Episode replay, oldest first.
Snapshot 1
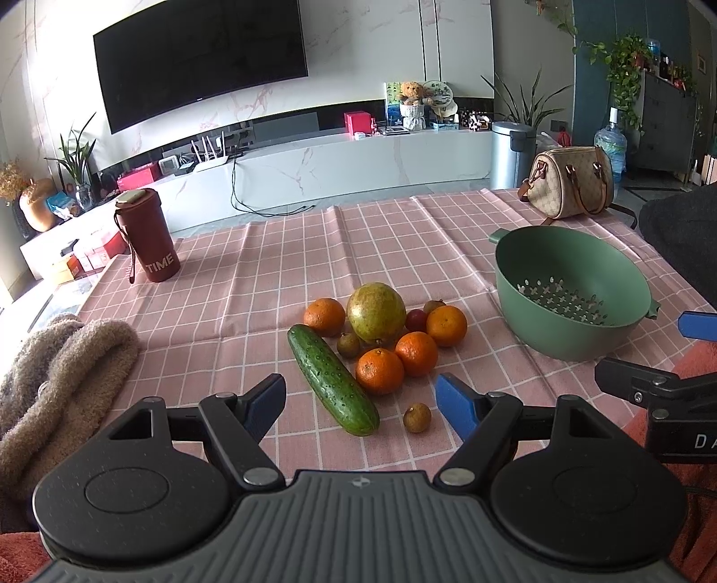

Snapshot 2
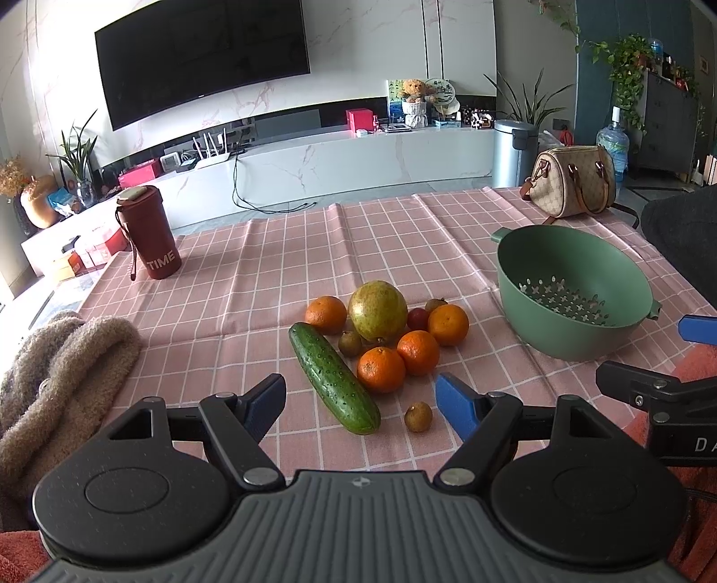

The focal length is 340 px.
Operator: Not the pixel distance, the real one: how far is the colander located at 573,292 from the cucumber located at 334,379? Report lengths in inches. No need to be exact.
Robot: roughly 13 inches
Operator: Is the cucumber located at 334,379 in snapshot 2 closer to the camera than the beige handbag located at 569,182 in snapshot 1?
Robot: yes
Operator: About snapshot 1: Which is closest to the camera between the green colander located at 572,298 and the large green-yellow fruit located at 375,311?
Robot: the large green-yellow fruit
